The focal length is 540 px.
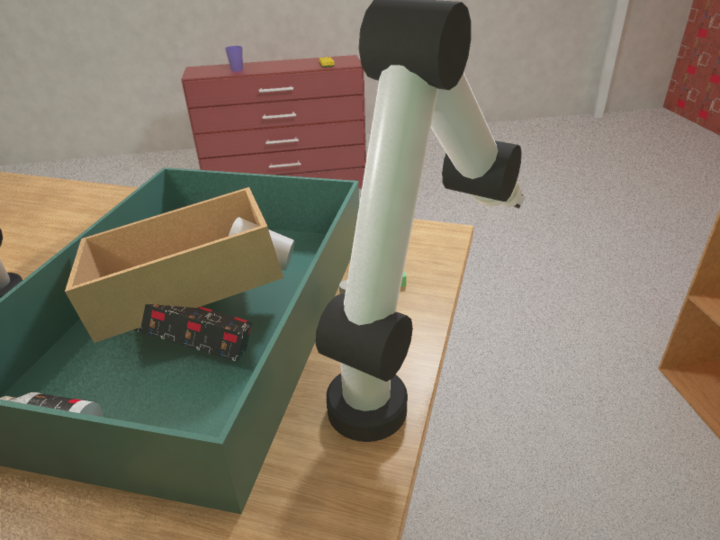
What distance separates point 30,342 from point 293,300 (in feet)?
1.321

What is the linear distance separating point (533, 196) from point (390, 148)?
7.659 ft

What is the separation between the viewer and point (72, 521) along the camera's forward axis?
59.6 cm

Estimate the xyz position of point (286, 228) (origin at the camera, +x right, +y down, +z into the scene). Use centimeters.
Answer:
(-14.8, -8.4, 109.6)

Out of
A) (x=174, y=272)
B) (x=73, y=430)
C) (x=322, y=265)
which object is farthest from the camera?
(x=322, y=265)

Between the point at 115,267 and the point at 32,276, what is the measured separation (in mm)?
124

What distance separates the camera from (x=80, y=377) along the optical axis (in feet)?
2.538

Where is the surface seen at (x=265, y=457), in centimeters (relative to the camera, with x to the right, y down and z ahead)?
(-11.4, 22.6, 65.4)

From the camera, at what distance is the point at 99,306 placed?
72.3 cm

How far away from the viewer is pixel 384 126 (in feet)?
1.792

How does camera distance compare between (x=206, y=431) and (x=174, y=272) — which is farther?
(x=174, y=272)

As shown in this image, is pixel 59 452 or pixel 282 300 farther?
pixel 282 300

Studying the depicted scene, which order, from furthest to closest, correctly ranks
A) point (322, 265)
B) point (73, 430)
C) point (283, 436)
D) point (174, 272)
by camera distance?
point (322, 265)
point (174, 272)
point (283, 436)
point (73, 430)

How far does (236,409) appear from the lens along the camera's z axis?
22.20 inches

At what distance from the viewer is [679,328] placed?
63.72 inches

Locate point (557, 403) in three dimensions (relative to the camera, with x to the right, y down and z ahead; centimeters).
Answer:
(58.7, 39.7, 161.7)

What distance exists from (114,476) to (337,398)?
0.879 feet

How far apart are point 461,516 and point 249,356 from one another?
0.826 metres

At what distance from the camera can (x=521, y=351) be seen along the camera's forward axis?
1805 mm

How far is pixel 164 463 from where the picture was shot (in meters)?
0.573

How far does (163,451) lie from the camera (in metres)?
0.560

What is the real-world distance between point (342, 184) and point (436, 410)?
2.845 feet

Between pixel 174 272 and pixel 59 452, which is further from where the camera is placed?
pixel 174 272
